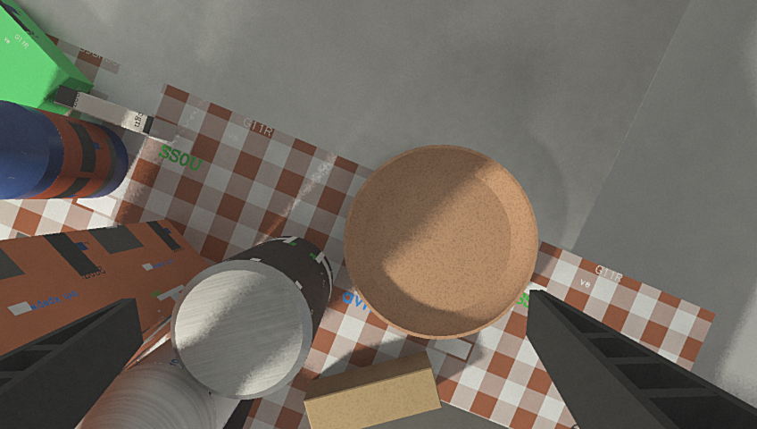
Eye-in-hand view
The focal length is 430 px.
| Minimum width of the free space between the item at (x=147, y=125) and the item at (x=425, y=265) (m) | 0.14 |
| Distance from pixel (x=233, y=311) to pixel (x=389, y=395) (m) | 0.14 |
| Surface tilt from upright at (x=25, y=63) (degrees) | 90 |
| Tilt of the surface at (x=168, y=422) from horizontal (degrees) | 64 |
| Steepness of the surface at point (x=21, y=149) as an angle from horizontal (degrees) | 58 |
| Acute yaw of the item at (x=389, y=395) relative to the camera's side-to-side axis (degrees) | 14 |
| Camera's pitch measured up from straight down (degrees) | 3 |
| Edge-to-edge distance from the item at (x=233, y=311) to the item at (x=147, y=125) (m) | 0.10 |
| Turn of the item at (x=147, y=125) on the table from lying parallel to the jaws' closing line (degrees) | 20 |
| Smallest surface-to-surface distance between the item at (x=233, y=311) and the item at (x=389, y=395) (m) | 0.04 |
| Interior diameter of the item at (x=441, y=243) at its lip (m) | 0.13 |
